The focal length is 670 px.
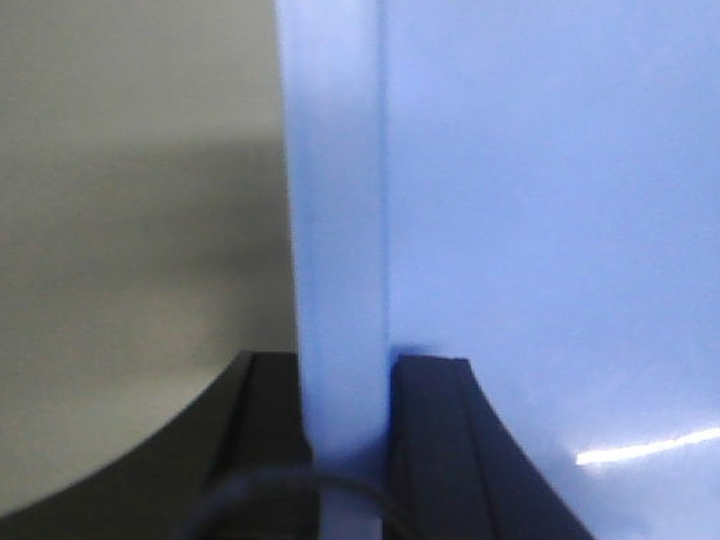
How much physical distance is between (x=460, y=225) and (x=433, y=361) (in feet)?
0.12

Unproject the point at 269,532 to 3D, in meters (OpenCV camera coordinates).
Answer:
(-0.010, 0.028, 0.071)

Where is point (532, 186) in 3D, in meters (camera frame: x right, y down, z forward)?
(0.034, -0.016, 0.133)

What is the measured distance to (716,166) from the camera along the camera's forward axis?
0.452ft

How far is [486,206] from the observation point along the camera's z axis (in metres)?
0.13

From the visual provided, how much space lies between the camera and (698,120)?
0.441 feet

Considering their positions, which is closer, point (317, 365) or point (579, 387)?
point (317, 365)

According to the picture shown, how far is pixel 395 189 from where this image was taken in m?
0.14

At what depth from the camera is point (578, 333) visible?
0.456 feet

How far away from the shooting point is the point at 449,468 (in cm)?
8.0

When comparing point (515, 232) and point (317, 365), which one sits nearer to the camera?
point (317, 365)

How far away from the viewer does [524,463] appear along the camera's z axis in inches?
3.31

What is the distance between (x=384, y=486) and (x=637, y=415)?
0.257 ft

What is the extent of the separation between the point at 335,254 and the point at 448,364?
0.03m

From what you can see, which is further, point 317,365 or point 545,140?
point 545,140

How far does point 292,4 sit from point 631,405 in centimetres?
11.5

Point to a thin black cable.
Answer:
(341, 482)

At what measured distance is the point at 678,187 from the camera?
5.40 inches
